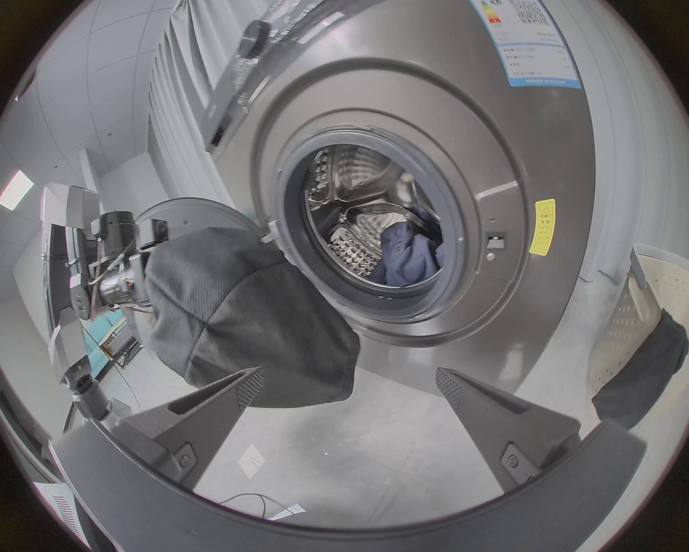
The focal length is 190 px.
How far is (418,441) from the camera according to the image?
34.9 cm

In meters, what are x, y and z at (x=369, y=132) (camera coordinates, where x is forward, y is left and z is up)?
(0.163, -0.025, 0.147)

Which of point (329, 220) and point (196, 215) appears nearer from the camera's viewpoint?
point (196, 215)

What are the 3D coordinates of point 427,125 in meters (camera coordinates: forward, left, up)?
(0.134, -0.076, 0.138)

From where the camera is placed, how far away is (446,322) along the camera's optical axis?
0.259 m

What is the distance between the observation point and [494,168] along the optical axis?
0.121m

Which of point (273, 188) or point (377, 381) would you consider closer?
point (273, 188)

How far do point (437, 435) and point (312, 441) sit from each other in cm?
34.7

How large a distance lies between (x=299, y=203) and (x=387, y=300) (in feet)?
0.863

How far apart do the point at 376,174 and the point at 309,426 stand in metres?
0.767

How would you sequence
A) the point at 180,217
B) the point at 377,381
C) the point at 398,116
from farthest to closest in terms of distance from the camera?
the point at 377,381 > the point at 180,217 > the point at 398,116

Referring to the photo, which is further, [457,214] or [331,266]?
[331,266]

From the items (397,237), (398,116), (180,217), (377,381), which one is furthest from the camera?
(377,381)

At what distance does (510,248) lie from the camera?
0.149 meters

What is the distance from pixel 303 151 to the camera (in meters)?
0.217

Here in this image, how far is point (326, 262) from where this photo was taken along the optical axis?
430mm

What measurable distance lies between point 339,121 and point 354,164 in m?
0.360

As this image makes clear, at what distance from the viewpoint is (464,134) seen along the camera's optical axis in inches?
4.70

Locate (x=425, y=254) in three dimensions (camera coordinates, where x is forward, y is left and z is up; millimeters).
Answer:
(403, -184, 49)

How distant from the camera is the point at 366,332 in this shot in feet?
1.344

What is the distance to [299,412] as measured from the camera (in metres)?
0.523

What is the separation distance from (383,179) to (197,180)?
64.75 inches

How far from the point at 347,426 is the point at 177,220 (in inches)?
25.86
